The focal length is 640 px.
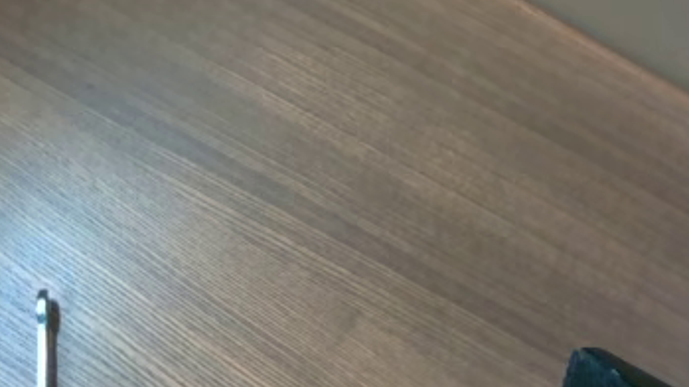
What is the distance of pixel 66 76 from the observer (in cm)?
39.7

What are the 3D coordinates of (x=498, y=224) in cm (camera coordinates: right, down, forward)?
(9.6, 1.9, 42.5)

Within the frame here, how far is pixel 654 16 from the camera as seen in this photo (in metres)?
0.476

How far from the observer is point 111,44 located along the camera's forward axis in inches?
16.27

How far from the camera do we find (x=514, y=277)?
1.355 feet

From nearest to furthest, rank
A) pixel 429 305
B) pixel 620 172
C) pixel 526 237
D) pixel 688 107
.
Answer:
pixel 429 305, pixel 526 237, pixel 620 172, pixel 688 107

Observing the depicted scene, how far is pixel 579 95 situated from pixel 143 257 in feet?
1.069

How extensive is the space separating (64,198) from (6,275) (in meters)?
0.054

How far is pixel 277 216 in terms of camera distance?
1.290 ft

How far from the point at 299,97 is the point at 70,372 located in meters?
0.220

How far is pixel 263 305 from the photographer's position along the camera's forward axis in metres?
0.370

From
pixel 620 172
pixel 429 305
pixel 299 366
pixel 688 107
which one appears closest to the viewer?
pixel 299 366

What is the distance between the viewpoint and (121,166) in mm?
382

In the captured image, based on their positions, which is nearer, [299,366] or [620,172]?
[299,366]

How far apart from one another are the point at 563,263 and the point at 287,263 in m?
0.175

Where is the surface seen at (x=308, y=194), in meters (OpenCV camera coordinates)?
(-0.023, 0.000, 0.403)

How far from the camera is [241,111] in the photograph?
41.5 centimetres

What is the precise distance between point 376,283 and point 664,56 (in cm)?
28.7

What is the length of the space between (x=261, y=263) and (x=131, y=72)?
0.155 meters

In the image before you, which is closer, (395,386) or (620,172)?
(395,386)

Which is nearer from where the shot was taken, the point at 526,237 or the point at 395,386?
the point at 395,386

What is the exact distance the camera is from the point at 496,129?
454 mm

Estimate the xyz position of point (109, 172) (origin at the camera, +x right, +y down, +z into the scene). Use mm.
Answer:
(-144, -12, 379)
